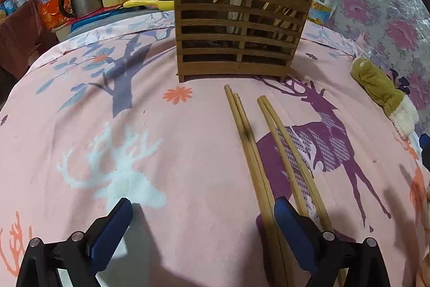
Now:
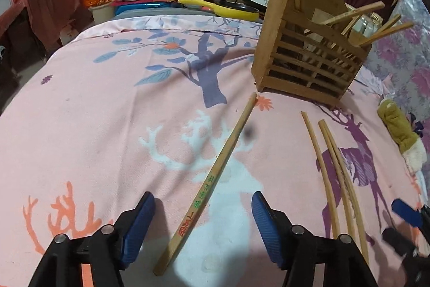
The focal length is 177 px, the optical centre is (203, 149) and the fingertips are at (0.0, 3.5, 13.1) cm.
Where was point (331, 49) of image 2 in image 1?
[259, 10]
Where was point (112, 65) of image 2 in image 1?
[48, 94]
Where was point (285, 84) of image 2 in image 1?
[208, 66]
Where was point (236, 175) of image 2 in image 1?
[135, 187]
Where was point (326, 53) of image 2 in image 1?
[250, 15]
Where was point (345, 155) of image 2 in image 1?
[300, 134]
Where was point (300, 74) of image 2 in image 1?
[224, 49]
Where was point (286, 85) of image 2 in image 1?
[210, 66]
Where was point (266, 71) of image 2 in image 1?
[179, 58]
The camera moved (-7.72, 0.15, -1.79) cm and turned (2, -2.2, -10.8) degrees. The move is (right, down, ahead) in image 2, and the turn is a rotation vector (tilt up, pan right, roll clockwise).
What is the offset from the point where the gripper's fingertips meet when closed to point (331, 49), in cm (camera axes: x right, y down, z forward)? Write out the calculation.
In image 1: (259, 10)
Lens distortion: too large to triangulate
Estimated depth ~ 14.9 cm
Right of the camera ~ 15.8 cm
Down from the camera ~ -12.4 cm
From the fingertips = (right, down, depth) - fingertips = (15.8, -12.4, 14.9) - (0.0, 3.5, 13.1) = (15.8, -15.9, 1.8) cm
Between the fingers? no
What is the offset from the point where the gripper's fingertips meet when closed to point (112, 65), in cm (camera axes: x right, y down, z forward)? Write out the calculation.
In image 1: (48, 94)
Lens distortion: too large to triangulate
Estimated depth ~ 20.7 cm
Right of the camera ~ -13.0 cm
Down from the camera ~ -11.9 cm
From the fingertips = (right, down, depth) - fingertips = (-13.0, -11.9, 20.7) - (0.0, 3.5, 13.1) = (-13.0, -15.4, 7.6) cm
Between the fingers? no
